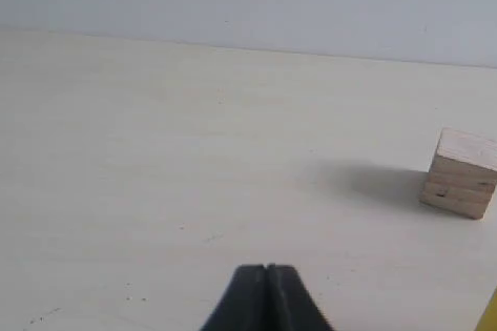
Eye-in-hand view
[request] Where does the tiny cube near x=467, y=167 sit, left or right, with respect to the gripper?
[reply] right
[request] What's the depth of the tiny cube near x=467, y=167 in this frame in cm? Digits only.
[reply] 40.5
